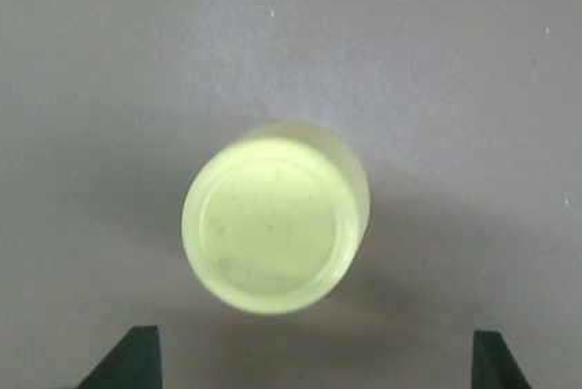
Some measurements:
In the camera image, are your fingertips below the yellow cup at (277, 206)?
yes
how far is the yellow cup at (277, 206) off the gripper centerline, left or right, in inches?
left by 0.5 in
